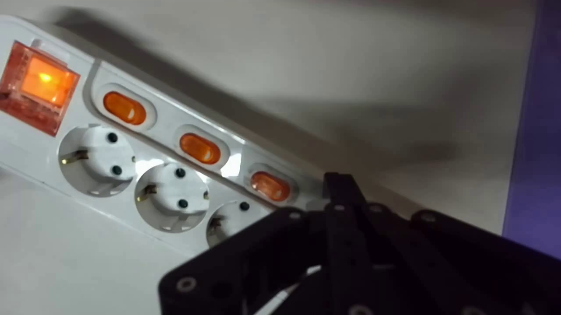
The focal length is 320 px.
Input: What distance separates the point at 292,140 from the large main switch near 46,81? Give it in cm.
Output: About 13.2 cm, straight-line.
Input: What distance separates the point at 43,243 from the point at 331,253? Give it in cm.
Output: About 21.8 cm, straight-line.
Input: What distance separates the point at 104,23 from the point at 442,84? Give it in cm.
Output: About 20.2 cm, straight-line.
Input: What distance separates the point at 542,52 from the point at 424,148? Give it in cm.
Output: About 8.6 cm, straight-line.
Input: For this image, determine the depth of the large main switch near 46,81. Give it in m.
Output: Maybe 0.157 m.
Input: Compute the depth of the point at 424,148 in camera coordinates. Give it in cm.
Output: About 20.5 cm from the camera.
